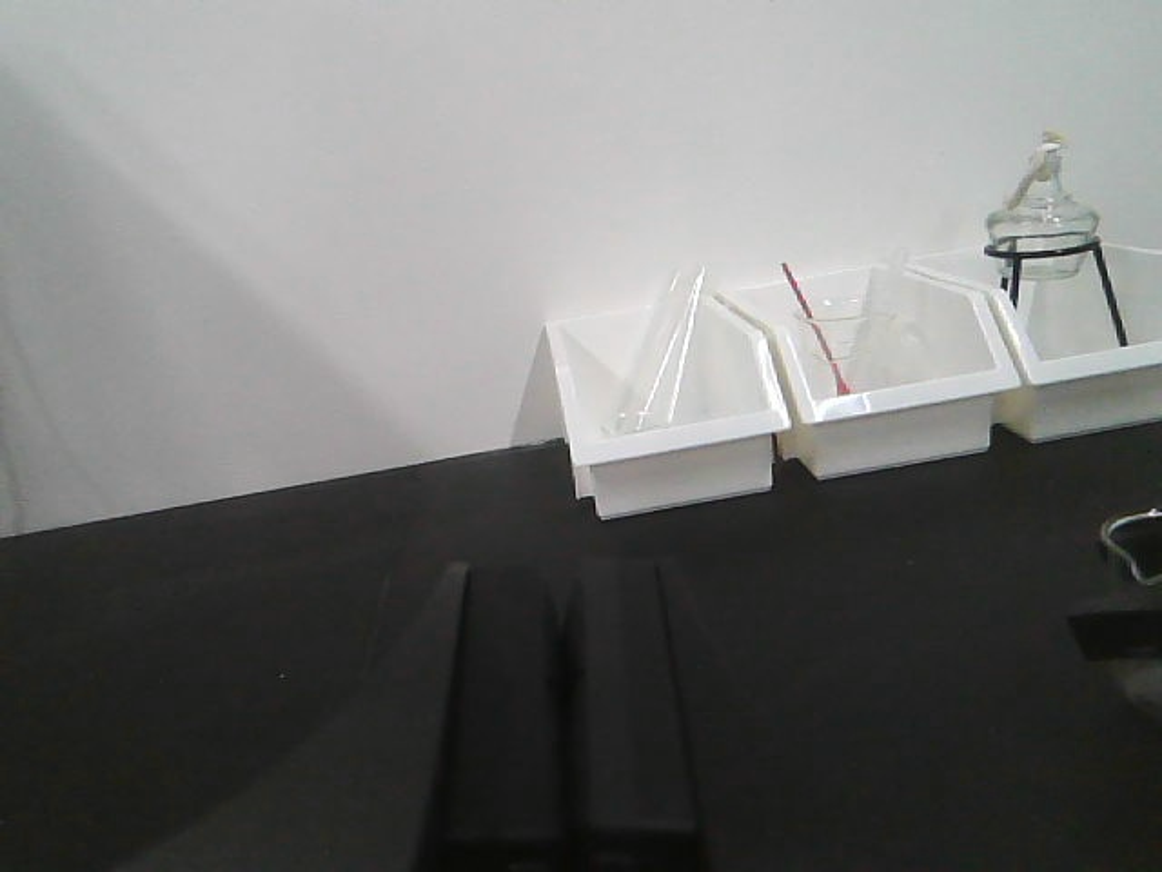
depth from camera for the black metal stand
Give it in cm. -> About 70.9 centimeters.
